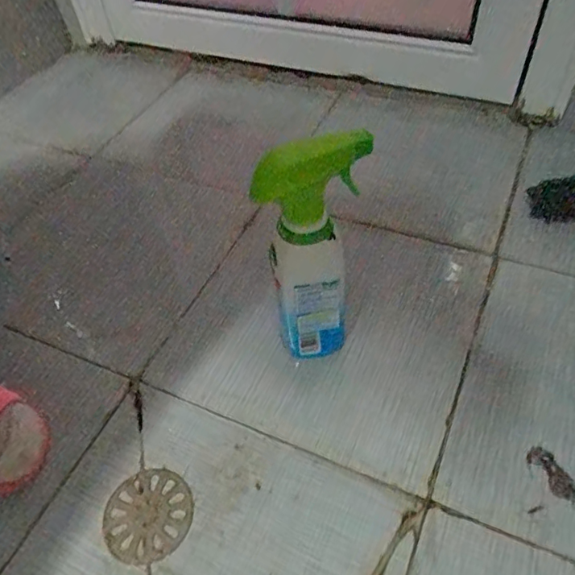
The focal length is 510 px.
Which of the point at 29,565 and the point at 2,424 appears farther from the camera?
the point at 2,424

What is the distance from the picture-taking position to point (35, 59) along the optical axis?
91.8cm

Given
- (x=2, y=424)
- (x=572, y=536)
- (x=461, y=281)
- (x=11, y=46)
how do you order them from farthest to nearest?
(x=11, y=46) > (x=461, y=281) > (x=2, y=424) > (x=572, y=536)

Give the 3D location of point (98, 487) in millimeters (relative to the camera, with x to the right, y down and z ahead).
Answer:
(-170, 180, 458)

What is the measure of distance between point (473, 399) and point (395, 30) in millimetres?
575

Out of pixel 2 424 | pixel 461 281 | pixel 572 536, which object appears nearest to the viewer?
pixel 572 536

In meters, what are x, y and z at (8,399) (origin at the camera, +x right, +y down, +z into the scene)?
(-0.267, 0.108, 0.486)

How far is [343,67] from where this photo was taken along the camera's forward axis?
0.809 m

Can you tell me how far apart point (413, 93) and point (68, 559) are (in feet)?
2.582

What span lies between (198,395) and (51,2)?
2.845 feet

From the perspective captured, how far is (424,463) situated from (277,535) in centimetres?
14.1

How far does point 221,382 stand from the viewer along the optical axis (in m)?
0.516

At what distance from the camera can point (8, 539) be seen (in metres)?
0.431

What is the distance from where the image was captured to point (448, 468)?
44.3 cm

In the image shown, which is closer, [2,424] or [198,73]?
[2,424]

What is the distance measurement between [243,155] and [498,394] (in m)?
0.677

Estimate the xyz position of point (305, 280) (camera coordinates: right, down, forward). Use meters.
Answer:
(0.016, -0.006, 0.436)

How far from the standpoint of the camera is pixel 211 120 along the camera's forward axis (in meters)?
0.974

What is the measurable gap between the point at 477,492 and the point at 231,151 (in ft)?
2.466

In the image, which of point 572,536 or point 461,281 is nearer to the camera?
point 572,536

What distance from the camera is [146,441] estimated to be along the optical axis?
47.7cm

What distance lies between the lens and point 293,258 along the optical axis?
41.9 centimetres

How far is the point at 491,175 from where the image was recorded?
759mm
